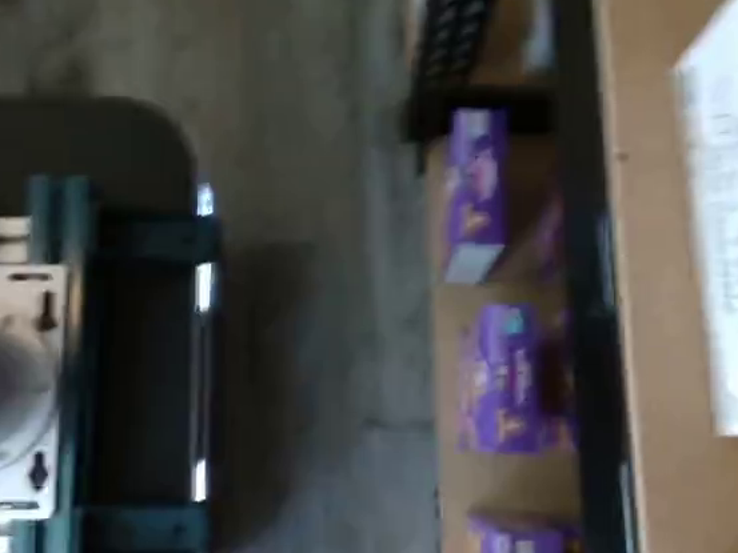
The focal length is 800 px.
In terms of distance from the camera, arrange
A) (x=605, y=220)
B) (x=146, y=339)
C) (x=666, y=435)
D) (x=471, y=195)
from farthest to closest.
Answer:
(x=471, y=195) > (x=146, y=339) > (x=605, y=220) > (x=666, y=435)

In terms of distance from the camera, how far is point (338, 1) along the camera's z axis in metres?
1.14

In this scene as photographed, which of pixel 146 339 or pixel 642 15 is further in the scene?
pixel 146 339

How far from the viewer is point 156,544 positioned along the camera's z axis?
63.0cm

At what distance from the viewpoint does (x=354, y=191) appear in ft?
3.54

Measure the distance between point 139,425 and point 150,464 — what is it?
33 millimetres

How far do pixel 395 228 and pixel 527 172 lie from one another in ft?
0.61

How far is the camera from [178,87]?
1104 millimetres

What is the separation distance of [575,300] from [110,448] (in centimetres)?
45.8

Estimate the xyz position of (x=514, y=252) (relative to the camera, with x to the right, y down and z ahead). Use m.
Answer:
(0.179, -0.030, 0.987)

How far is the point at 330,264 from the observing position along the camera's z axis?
105.6cm

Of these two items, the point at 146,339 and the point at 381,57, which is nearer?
the point at 146,339

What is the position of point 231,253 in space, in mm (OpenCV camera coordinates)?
(-180, -30, 1056)

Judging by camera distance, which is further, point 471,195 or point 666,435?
point 471,195

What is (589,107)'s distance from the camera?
34.0 centimetres

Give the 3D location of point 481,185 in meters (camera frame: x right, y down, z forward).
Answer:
(0.109, -0.088, 0.784)

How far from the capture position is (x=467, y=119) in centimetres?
79.7

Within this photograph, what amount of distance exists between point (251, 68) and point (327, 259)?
0.941ft

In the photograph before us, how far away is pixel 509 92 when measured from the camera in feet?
3.14

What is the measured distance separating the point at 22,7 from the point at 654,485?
43.57 inches

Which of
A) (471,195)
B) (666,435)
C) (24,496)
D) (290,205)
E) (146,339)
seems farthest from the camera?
(290,205)

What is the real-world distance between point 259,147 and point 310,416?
366mm

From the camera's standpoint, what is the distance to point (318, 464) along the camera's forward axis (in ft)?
3.28
